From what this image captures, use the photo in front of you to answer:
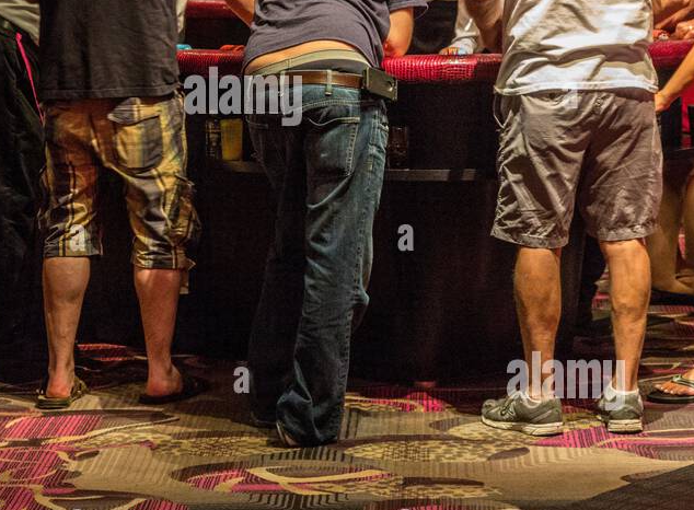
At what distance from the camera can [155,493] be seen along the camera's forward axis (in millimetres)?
3877

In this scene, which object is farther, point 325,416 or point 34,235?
point 34,235

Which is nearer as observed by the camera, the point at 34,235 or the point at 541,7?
the point at 541,7

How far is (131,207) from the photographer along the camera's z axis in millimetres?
4593

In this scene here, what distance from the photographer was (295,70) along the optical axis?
4.22 metres

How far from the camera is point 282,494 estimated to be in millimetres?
3869

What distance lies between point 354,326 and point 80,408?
87 cm

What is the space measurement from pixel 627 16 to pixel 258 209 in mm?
1348

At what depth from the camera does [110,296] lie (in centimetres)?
535

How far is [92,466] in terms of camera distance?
4.11 m

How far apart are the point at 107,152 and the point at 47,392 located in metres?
0.73

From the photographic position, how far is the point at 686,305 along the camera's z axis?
5960 millimetres

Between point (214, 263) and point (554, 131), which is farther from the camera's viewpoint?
point (214, 263)

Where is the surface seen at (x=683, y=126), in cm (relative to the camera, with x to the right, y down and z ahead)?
(112, -43, 555)

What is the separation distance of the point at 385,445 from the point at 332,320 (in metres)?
0.35

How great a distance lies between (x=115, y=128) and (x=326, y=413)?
0.98 m

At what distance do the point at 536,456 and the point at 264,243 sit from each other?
4.17ft

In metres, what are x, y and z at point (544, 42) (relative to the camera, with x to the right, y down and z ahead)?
(0.51, -0.56, 4.30)

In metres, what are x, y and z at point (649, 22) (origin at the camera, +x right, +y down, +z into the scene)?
(0.80, -0.62, 4.38)

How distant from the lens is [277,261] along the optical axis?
443 centimetres

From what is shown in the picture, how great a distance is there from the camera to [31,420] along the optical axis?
457 centimetres
